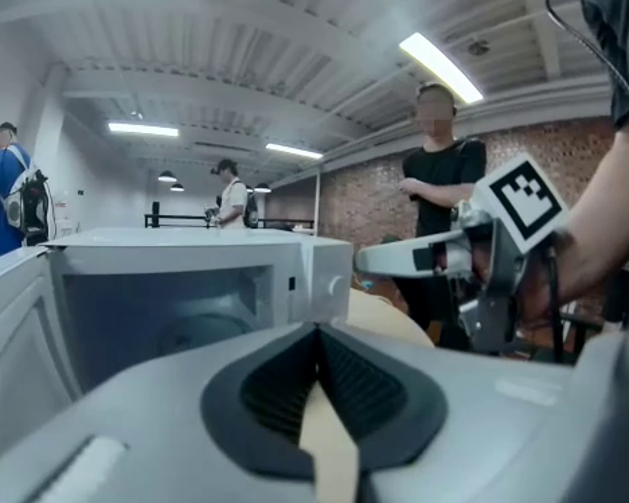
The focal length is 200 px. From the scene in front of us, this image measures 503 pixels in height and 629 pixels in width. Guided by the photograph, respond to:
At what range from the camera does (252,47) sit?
4.796ft

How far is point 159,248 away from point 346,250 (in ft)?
0.747

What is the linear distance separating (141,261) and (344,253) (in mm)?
244

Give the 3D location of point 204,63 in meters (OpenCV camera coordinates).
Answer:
(-1.282, -2.140, 1.595)

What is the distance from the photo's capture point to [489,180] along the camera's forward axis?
5.74 inches

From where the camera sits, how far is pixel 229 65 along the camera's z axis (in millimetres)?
1693

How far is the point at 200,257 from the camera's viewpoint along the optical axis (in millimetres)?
203

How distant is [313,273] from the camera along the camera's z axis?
0.261 metres

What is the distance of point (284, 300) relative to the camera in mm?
271

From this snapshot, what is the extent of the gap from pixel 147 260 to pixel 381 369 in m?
0.221

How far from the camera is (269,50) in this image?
1525mm

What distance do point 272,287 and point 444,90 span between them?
947 millimetres

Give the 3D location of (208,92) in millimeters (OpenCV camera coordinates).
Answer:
(-1350, -1992, 1935)

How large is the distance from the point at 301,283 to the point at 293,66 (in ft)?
8.804

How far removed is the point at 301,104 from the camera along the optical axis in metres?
2.605

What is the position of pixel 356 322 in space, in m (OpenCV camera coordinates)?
(0.116, 0.195, 0.543)

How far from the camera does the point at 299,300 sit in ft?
0.905
